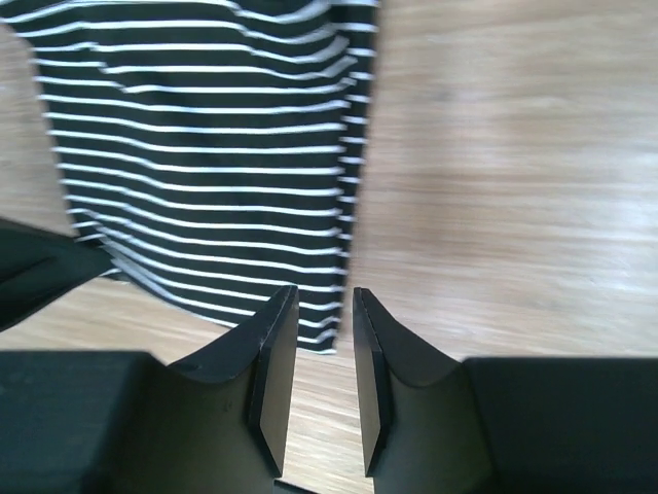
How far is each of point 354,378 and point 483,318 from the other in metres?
0.082

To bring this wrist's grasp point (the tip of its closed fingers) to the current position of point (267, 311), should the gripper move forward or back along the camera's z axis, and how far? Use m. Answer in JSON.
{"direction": "back", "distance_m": 0.037}

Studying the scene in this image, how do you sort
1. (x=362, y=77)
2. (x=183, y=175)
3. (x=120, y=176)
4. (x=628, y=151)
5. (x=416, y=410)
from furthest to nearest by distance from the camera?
(x=120, y=176), (x=183, y=175), (x=362, y=77), (x=628, y=151), (x=416, y=410)

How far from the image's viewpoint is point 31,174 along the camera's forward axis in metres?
0.295

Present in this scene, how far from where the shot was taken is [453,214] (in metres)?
0.186

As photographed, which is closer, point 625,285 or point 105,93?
point 625,285

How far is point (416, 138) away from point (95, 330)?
0.284m

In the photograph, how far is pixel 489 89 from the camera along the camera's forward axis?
0.548ft

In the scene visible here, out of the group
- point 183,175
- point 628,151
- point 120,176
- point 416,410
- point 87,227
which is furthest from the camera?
point 87,227

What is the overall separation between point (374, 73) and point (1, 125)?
286mm

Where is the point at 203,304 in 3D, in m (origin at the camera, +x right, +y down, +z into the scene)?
(-0.077, 0.035, 0.243)

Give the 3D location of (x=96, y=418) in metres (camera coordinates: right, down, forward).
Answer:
(-0.018, 0.013, 0.031)

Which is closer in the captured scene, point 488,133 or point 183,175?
point 488,133

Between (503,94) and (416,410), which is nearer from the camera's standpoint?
(416,410)

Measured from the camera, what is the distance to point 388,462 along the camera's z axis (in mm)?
72

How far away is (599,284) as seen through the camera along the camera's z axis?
17.0cm

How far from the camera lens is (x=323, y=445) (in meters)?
0.253

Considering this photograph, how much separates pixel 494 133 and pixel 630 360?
0.507 feet

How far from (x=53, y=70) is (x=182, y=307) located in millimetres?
154

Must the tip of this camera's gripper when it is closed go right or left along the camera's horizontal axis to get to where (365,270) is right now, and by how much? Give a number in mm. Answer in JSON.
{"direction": "right", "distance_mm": 21}

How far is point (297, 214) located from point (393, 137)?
0.061 meters

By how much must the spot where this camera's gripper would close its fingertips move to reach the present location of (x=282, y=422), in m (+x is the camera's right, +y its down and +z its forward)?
(-0.010, 0.028, -0.044)

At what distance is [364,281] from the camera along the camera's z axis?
0.212 m

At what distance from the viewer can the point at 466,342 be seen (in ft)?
0.654

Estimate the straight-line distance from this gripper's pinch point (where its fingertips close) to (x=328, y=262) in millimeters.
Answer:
62

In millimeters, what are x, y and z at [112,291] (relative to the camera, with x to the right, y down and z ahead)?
(-160, 33, 294)

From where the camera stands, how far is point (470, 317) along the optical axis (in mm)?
195
